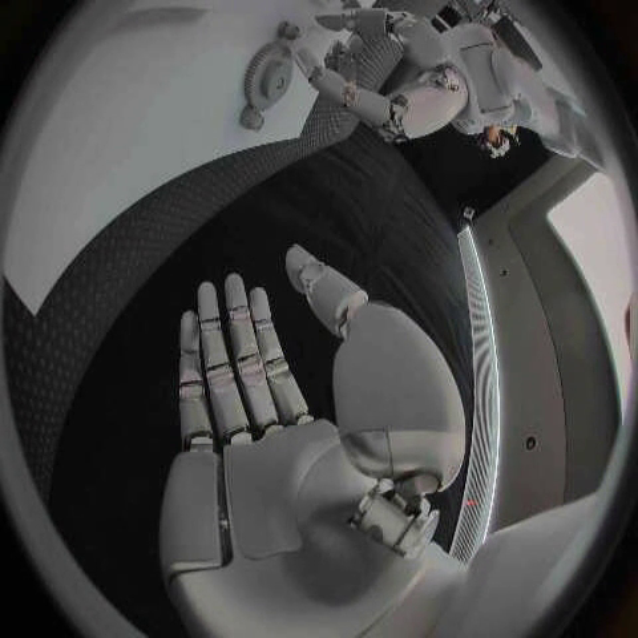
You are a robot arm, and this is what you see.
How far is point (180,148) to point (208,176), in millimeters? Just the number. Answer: 65
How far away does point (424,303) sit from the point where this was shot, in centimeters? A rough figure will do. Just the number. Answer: 112
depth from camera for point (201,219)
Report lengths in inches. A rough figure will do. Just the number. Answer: 8
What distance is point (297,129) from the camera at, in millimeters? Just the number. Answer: 245
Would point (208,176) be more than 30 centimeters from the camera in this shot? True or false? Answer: False
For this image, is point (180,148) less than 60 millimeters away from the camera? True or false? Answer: False
